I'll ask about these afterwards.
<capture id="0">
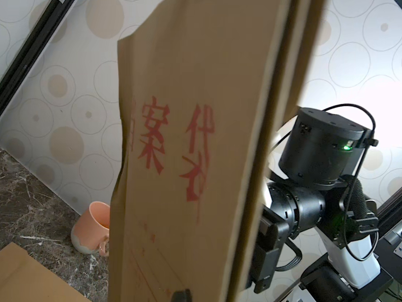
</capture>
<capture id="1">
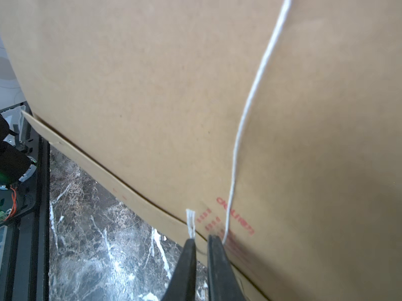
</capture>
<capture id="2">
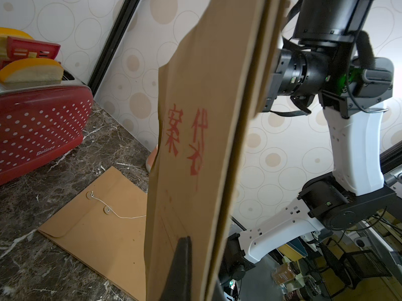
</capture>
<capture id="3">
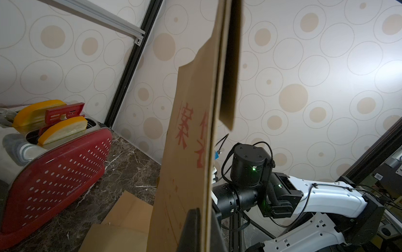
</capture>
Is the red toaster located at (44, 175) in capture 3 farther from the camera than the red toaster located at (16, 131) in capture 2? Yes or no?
Yes.
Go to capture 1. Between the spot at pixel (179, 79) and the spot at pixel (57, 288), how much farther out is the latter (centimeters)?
17.2
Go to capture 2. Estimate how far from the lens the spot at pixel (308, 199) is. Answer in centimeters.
40.8
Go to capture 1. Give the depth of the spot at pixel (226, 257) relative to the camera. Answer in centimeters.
7.5
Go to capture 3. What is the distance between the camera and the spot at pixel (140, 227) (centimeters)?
48.0
